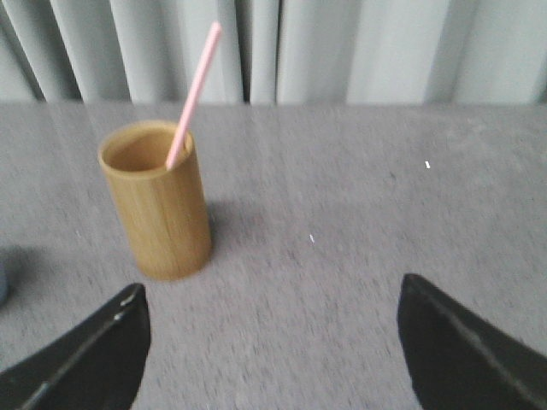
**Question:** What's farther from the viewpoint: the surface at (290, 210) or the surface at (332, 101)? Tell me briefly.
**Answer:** The surface at (332, 101), it's more distant.

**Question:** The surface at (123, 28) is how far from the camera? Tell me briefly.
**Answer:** Roughly 623 millimeters from the viewpoint.

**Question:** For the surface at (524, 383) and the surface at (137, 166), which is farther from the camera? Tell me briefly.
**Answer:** That would be the surface at (137, 166).

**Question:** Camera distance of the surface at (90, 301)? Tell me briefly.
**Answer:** It's about 397 millimeters away.

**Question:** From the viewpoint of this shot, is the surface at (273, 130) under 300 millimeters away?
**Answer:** No

